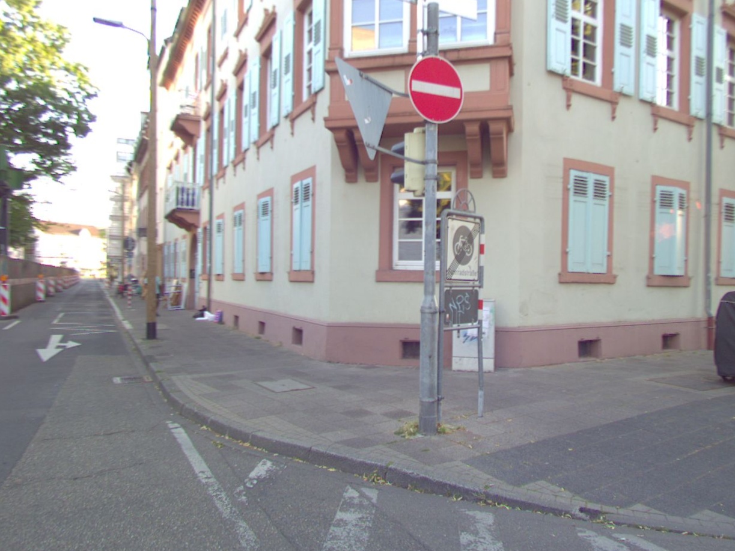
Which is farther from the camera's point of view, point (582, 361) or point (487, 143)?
point (582, 361)

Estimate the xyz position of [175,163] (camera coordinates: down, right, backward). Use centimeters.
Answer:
(-524, -928, -2880)

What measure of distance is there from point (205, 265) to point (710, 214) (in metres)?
15.7

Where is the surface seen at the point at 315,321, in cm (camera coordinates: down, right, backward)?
(76, -89, -1021)

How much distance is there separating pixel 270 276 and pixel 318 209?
2.99 meters

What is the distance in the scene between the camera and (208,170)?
837 inches

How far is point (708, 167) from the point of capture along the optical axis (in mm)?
11782

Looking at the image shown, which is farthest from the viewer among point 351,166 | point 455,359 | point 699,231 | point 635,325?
point 699,231

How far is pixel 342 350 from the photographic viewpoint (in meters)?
9.55

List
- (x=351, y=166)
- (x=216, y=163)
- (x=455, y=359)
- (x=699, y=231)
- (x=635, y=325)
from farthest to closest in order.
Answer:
(x=216, y=163) > (x=699, y=231) > (x=635, y=325) > (x=351, y=166) > (x=455, y=359)

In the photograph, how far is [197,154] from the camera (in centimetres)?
2239

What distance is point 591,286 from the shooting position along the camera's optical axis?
986 centimetres

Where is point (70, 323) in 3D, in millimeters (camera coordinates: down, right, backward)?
(1526, -9670, -19450)

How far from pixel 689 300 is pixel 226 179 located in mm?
12287

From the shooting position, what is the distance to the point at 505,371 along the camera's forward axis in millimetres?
8659

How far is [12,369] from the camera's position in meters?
9.71

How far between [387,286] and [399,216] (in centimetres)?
113

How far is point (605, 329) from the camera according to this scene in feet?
32.8

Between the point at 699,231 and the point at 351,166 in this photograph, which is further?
the point at 699,231

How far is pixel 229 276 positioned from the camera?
16.8m

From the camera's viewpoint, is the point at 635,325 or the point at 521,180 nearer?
the point at 521,180

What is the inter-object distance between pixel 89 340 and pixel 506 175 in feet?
35.4

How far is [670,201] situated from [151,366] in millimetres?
9588
